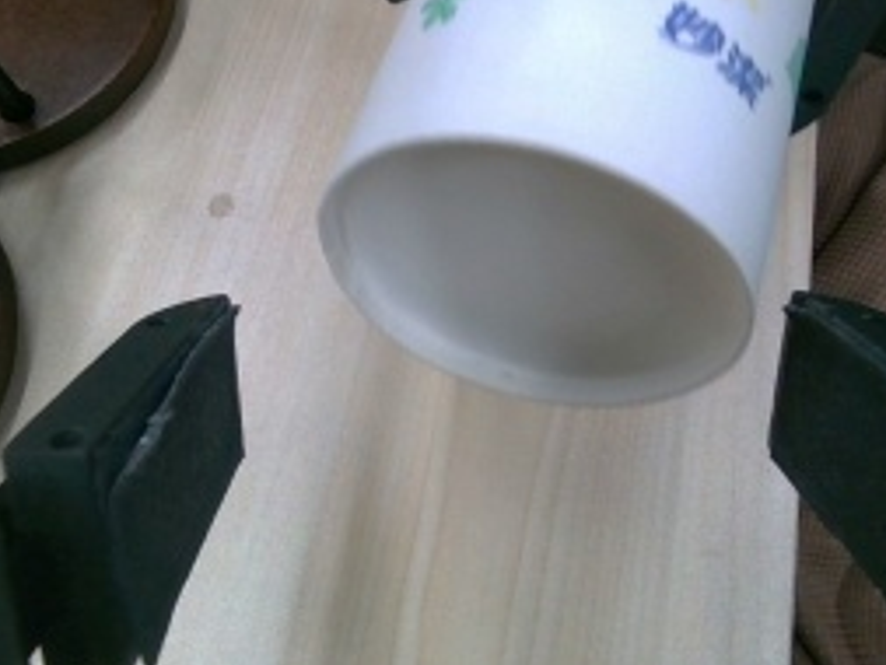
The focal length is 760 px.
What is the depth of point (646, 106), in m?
0.076
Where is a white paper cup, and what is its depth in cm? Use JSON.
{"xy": [551, 201], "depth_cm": 8.2}
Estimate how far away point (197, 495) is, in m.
0.082
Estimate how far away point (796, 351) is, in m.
0.092
